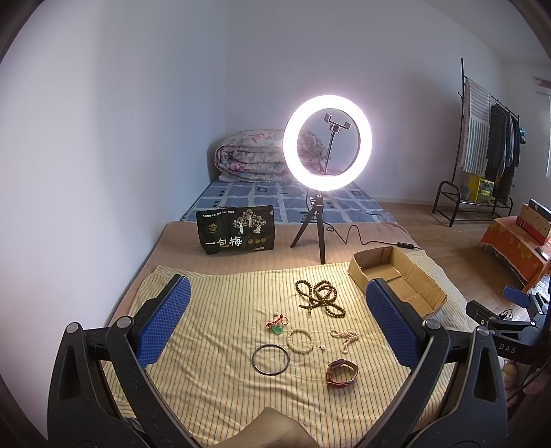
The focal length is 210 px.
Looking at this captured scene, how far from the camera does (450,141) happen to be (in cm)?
165.2

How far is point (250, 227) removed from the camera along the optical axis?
0.64 metres

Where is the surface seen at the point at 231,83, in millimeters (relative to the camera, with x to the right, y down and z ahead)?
(-363, -1090, 1460)

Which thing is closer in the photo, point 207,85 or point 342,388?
point 342,388

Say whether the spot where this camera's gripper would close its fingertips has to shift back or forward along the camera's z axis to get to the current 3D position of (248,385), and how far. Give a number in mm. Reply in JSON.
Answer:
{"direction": "forward", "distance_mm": 159}

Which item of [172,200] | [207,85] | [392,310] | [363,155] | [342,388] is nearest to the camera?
[392,310]

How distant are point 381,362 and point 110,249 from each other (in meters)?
0.67

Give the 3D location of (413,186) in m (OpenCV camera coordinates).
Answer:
(1.470, -0.339, 1.923)

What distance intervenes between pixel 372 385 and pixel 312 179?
503 mm

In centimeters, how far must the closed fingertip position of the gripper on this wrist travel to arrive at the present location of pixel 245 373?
31.5

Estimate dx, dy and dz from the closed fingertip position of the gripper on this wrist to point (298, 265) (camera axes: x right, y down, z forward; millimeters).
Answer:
(64, 106, 481)

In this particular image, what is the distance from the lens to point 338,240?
737 millimetres

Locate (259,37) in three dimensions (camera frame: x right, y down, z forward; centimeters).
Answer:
(-14.0, -148.0, 127.9)

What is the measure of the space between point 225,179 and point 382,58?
1.76m

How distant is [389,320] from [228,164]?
51.92 inches

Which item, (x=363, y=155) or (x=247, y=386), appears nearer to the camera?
(x=247, y=386)

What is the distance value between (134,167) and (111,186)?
0.398 ft

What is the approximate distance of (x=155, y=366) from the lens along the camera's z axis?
287mm

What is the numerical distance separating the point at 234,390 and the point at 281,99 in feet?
5.92

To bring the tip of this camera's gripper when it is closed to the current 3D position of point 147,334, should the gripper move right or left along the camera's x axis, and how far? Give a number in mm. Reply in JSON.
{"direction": "left", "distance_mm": 51}

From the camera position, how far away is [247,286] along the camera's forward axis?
52.3 centimetres

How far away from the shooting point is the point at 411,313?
0.234 feet

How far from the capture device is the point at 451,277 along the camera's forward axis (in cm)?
94.3

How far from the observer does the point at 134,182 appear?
0.52 m

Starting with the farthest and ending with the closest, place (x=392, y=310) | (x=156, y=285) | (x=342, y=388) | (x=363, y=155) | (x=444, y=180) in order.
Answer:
(x=444, y=180)
(x=363, y=155)
(x=156, y=285)
(x=342, y=388)
(x=392, y=310)

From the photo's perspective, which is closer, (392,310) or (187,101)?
(392,310)

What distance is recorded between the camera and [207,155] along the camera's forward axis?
1.26 m
